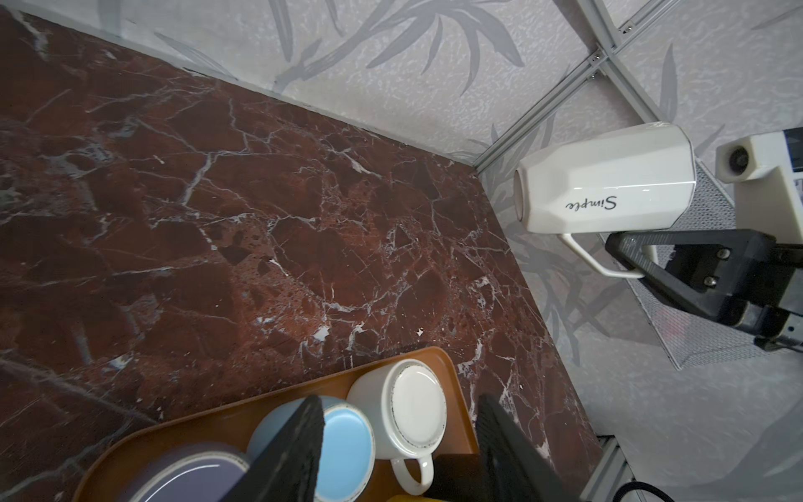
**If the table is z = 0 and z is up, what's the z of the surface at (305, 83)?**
about 1.7 centimetres

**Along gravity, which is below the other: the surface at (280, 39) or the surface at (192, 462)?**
the surface at (280, 39)

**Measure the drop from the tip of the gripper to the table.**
about 23.9 centimetres

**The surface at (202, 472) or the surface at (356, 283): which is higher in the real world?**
the surface at (202, 472)

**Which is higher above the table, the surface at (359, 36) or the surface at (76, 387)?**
the surface at (359, 36)

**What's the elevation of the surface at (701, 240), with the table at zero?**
about 31.9 centimetres

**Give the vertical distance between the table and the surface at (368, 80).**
about 6.8 centimetres

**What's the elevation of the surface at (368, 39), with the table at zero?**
about 12.7 centimetres

